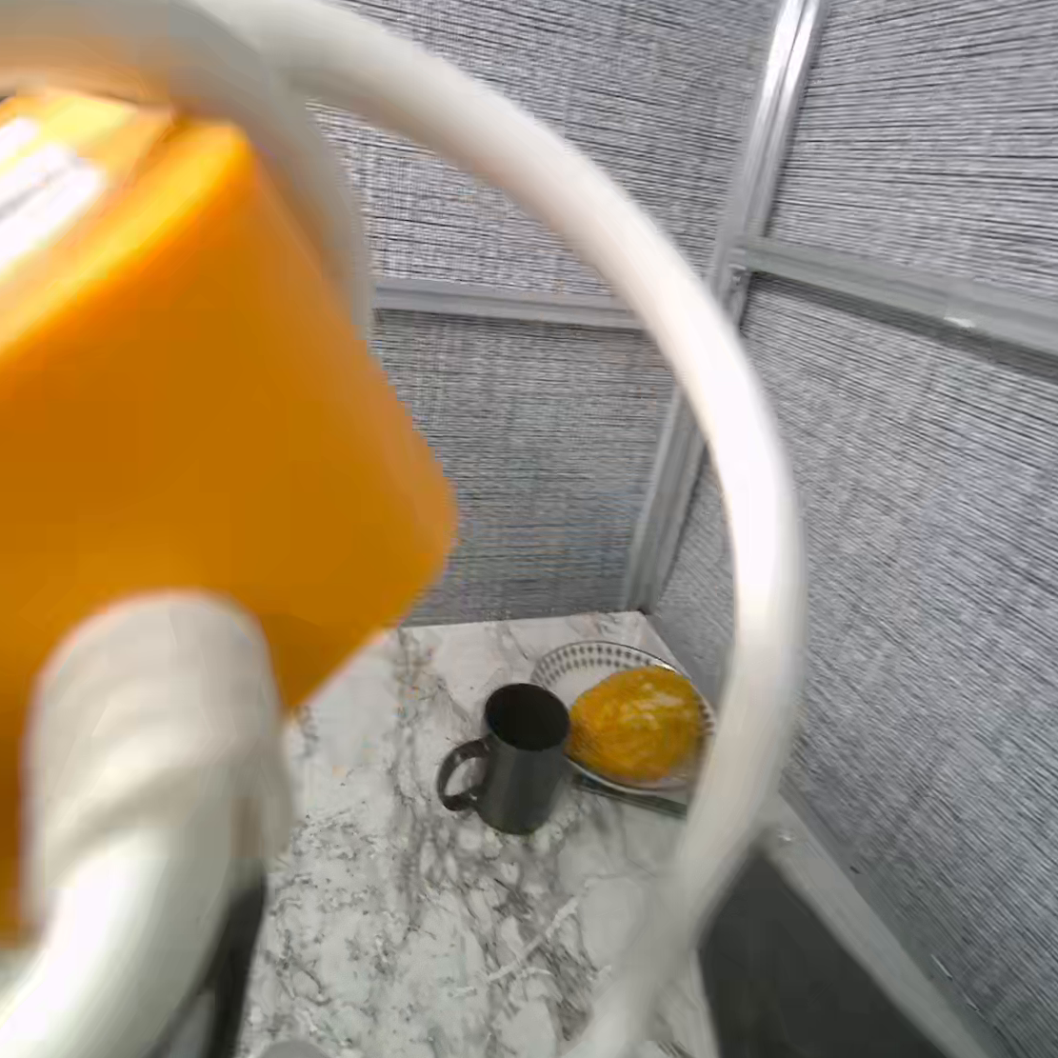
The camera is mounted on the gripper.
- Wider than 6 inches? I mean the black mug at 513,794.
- no
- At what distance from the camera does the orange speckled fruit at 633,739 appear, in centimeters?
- around 62.8 centimeters
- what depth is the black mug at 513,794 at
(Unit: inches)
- around 22.2 inches
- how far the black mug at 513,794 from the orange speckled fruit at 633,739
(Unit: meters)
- around 0.140 meters
